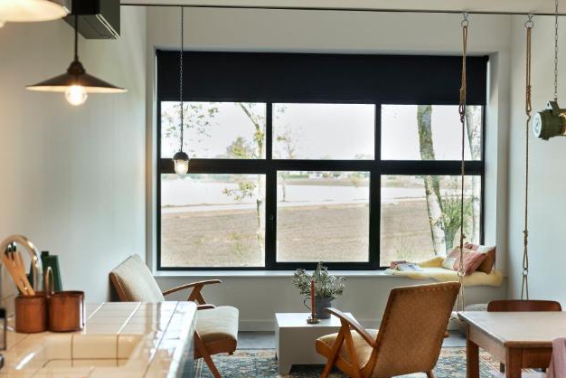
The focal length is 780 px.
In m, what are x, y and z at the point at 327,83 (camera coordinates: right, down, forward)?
(0.45, -1.07, 7.93)

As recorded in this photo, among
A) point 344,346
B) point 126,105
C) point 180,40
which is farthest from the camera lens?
point 180,40

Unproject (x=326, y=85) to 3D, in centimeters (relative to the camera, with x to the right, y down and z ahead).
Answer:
(45, -105, 793)

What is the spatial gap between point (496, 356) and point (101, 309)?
1.90 metres

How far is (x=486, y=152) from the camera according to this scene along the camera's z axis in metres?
8.07

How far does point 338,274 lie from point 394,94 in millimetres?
1915

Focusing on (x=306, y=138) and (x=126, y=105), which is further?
(x=306, y=138)

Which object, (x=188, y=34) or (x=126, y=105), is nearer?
(x=126, y=105)

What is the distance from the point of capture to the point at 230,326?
575 cm

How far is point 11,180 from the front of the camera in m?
3.35

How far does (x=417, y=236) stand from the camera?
318 inches

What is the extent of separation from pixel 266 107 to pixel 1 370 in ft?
18.8

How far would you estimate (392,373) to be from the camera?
510cm

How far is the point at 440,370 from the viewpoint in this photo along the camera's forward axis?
6202 millimetres

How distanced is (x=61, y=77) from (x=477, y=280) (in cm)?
567

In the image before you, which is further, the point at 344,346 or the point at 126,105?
the point at 126,105

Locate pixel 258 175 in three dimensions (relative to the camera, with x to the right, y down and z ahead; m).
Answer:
(-0.25, -0.13, 8.02)

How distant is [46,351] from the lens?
2827mm

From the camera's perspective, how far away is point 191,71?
25.9ft

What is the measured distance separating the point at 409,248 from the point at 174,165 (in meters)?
2.57

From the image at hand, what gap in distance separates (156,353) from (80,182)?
2.24 m

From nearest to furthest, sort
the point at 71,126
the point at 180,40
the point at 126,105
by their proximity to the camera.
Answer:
the point at 71,126
the point at 126,105
the point at 180,40

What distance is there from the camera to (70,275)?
4.36m
